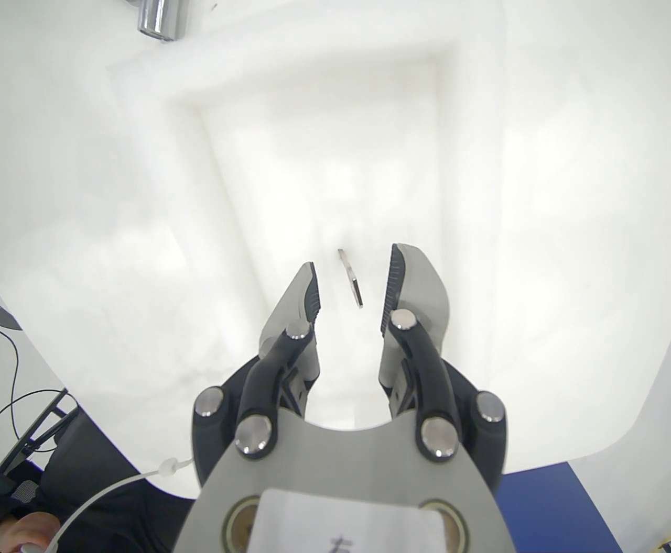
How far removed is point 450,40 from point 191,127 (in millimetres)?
164

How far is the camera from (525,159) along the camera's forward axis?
15.7 cm

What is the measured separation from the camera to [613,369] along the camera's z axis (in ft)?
0.773

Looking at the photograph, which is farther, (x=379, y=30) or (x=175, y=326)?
(x=175, y=326)

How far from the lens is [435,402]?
0.200ft

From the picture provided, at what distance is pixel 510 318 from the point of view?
0.675ft

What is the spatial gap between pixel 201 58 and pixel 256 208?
8.7 centimetres

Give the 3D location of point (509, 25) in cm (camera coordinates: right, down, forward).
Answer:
(8.5, -12.8, 12.9)

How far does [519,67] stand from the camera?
13.7 cm

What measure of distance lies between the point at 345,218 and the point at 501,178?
0.111m

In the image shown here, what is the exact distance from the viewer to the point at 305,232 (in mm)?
180

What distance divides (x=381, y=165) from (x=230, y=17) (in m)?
0.115

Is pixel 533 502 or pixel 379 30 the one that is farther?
pixel 533 502

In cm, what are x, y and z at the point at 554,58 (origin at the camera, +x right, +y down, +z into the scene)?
(11.5, -11.5, 13.4)

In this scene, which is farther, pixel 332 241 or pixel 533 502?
pixel 533 502

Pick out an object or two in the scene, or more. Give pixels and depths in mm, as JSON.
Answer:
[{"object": "tray", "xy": [472, 156], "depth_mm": 156}, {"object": "key", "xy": [352, 280], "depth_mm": 187}]

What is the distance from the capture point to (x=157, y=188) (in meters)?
0.160

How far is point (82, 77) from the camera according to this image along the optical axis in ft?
0.453
